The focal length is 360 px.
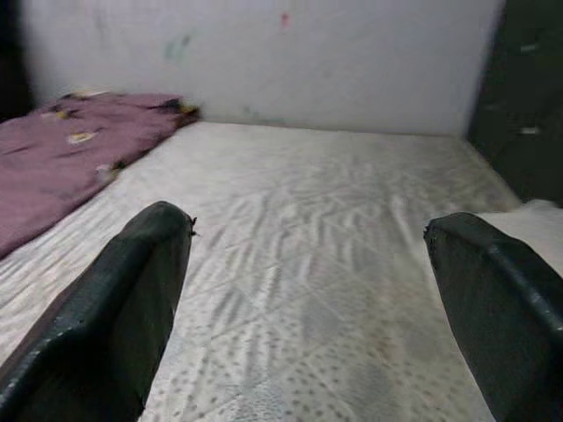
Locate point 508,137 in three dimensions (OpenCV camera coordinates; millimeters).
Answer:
(638, -199, 996)

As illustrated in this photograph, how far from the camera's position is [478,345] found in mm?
79

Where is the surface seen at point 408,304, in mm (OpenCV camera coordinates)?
(218, 162, 609)

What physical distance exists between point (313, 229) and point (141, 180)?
51.4 centimetres

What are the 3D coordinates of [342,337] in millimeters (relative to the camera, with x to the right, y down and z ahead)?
(95, 195, 545)

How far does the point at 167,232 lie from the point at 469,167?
118.9cm

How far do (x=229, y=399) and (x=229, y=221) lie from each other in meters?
0.421

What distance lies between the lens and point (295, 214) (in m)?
0.852

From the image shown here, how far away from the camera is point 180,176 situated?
3.353 ft

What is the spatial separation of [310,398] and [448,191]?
717mm

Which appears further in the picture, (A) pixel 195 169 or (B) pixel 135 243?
(A) pixel 195 169

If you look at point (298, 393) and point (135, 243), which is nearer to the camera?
point (135, 243)

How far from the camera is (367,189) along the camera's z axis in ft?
3.173

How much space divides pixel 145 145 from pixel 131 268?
1214 millimetres

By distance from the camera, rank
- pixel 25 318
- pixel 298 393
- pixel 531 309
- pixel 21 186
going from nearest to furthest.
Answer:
pixel 531 309, pixel 298 393, pixel 25 318, pixel 21 186

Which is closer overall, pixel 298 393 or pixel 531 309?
pixel 531 309

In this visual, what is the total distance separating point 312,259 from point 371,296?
0.136 metres

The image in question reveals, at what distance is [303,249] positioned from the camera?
2.411 ft

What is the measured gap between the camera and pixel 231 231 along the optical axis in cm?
78.4

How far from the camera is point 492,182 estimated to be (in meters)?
1.014

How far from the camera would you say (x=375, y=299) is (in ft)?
2.021

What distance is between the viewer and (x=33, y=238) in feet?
2.475

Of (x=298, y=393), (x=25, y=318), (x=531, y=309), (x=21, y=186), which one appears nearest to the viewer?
(x=531, y=309)
